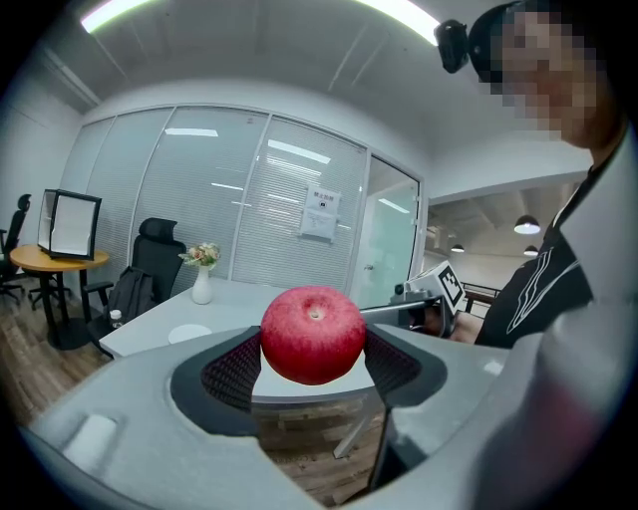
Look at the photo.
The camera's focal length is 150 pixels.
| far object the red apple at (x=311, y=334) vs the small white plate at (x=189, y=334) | small white plate |
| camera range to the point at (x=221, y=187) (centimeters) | 116.3 |
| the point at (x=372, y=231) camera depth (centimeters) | 168.4 |
